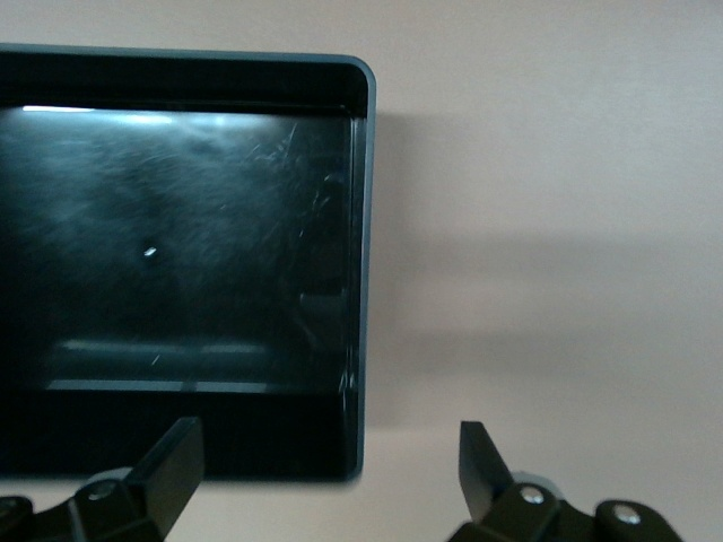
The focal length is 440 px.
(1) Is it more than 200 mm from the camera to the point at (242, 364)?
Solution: yes
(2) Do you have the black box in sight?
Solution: yes
